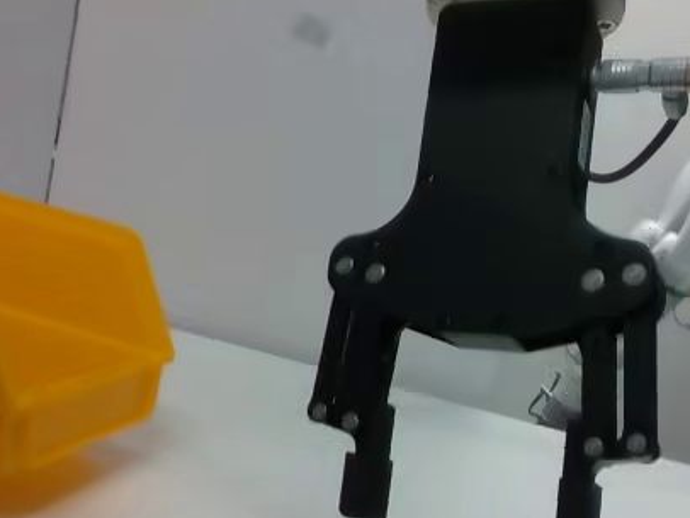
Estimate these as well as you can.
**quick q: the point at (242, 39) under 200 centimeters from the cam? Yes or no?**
yes

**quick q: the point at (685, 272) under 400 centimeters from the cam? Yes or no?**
yes

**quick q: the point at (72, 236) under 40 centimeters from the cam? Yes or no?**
no

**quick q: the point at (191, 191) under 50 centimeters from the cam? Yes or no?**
no

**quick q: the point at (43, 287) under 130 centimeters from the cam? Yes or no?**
yes

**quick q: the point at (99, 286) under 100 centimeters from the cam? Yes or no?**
yes

